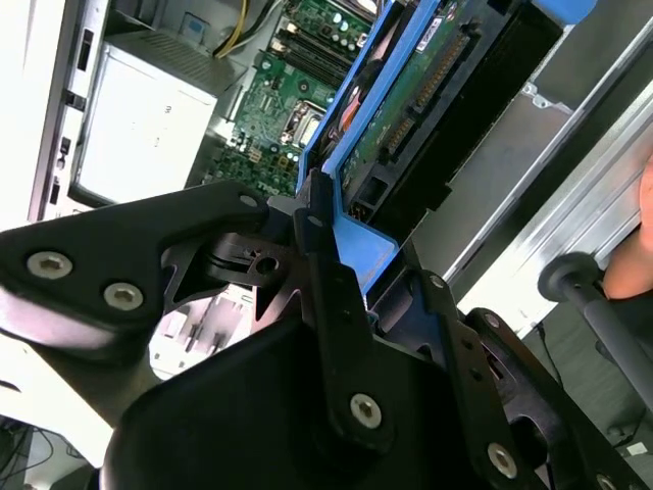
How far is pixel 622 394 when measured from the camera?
196.6 centimetres

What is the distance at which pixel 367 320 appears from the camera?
0.280 ft

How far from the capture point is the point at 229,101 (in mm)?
399

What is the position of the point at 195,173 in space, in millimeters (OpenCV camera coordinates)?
(-114, -61, 355)

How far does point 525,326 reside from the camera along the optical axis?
615 millimetres

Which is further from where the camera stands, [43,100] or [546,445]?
[43,100]

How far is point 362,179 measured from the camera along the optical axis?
0.447 feet

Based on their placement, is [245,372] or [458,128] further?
[458,128]

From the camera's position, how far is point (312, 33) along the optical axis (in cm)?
39.1

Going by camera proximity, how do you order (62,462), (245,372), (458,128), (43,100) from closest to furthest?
(245,372)
(458,128)
(43,100)
(62,462)

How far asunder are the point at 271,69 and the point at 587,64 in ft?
0.930

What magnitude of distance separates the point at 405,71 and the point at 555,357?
2.084m

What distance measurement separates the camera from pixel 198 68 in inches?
12.78

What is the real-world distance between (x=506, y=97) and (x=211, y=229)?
91 millimetres

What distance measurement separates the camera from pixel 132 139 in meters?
0.300

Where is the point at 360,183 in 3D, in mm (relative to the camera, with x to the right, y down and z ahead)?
(12, -20, 137)

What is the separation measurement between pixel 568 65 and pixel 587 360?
1.933 meters

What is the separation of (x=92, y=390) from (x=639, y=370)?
0.605 meters

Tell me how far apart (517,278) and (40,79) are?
22.63 inches

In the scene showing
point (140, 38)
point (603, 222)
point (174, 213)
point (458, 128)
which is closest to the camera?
point (174, 213)

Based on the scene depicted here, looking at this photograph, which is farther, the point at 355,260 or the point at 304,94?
the point at 304,94

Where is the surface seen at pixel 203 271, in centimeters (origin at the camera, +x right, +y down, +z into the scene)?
(-3.1, 0.7, 10.2)

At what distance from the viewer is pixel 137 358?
6.9 cm
